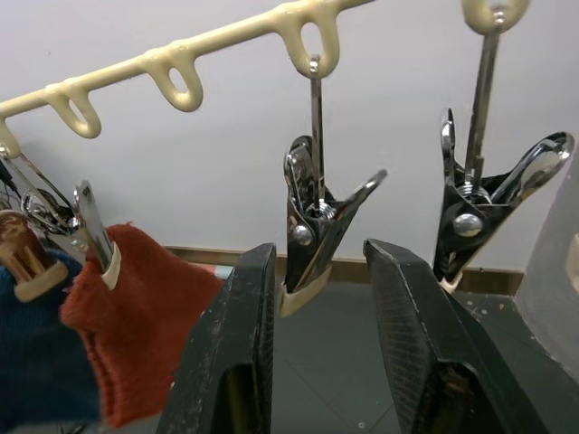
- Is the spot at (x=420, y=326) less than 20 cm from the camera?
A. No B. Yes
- B
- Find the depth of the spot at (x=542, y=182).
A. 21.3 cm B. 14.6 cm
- B
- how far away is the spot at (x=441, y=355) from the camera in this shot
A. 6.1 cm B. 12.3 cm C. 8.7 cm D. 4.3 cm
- A
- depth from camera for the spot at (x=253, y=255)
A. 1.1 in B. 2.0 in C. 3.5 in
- C
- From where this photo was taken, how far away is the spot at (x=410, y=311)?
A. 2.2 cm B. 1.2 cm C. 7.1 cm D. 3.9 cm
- C
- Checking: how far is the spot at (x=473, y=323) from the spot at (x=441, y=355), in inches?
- 0.5 in
